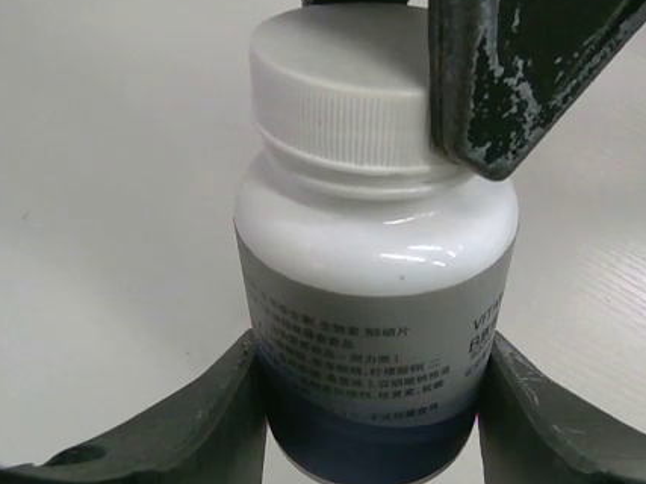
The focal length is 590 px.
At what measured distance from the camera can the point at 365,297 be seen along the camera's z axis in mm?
92

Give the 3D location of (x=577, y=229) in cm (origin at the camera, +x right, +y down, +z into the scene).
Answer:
(17.8, -0.9, 39.8)

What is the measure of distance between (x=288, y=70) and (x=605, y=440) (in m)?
0.067

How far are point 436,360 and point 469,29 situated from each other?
0.188ft

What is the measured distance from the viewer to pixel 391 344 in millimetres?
99

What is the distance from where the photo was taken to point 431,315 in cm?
9.6

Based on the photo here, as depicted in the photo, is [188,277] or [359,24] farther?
[188,277]

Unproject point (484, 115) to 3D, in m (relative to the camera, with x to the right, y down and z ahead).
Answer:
(0.022, -0.017, 0.080)

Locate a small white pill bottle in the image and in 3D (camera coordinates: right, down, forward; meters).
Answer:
[375, 230], at (0.008, -0.002, 0.091)

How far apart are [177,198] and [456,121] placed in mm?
421

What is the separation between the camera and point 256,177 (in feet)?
0.335

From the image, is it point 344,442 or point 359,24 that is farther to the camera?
point 344,442

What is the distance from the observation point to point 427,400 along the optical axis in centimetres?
11.0

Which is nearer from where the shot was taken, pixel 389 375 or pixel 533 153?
pixel 389 375

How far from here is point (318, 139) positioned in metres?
0.086

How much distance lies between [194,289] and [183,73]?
177mm

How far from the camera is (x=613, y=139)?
1.322ft

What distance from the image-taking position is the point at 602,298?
38.6cm
